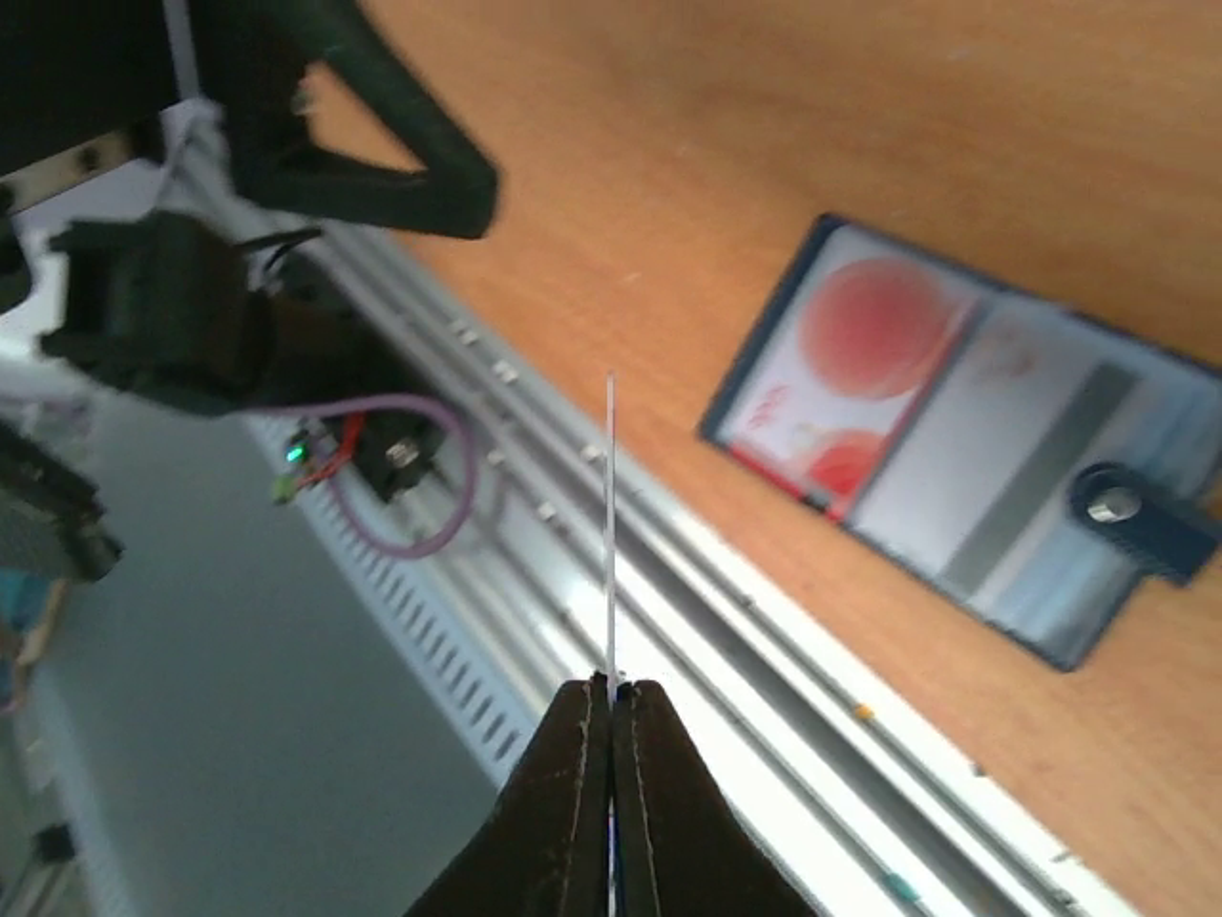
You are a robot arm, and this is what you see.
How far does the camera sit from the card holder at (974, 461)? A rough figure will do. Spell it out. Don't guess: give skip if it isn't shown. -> twenty-five centimetres
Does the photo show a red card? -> yes
